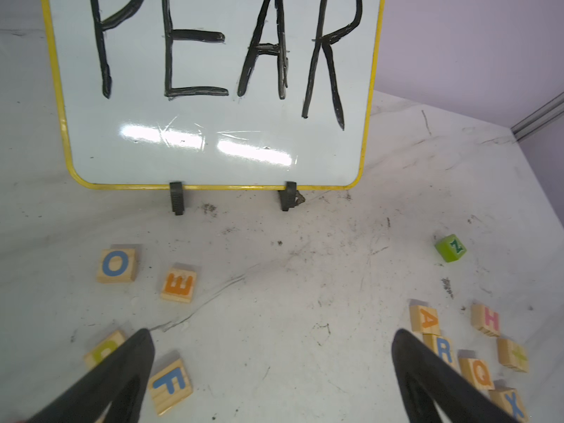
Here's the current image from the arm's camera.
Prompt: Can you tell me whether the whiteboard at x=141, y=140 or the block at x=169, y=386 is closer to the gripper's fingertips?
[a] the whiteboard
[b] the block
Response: b

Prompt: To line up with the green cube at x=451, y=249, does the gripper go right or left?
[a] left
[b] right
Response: b

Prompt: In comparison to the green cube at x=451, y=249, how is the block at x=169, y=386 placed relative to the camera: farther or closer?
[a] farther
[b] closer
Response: b

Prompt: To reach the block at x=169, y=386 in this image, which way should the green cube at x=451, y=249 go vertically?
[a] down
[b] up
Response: a

